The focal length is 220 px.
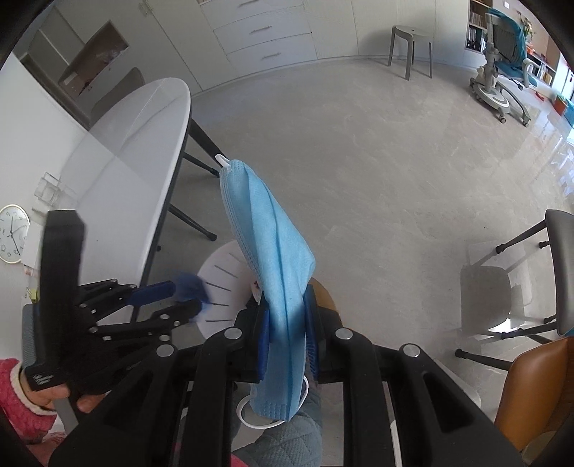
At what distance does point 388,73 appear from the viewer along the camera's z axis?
1321 mm

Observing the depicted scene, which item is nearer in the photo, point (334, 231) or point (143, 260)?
point (143, 260)

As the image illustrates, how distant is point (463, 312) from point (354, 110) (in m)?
1.304

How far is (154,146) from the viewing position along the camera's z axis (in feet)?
1.086

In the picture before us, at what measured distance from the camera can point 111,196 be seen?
0.324 meters

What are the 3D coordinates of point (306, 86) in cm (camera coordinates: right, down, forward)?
(15.5, -116.9, 143.4)

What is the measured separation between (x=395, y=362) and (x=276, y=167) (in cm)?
120.4

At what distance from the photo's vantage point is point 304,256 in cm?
12.0

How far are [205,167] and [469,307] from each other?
5.111 ft

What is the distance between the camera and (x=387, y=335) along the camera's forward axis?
75.8 cm

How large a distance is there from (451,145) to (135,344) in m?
1.524

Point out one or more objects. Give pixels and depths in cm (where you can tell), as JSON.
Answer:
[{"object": "chair", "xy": [563, 269]}, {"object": "light blue face mask", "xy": [272, 244], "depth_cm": 11.6}]

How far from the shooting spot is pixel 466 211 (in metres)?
0.833

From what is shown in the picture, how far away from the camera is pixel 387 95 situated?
1223mm

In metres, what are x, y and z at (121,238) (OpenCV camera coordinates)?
(-0.249, 0.002, 0.268)

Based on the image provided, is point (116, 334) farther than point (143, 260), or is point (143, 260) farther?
point (143, 260)

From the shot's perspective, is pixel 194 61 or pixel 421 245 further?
pixel 194 61

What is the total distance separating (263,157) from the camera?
1.236m
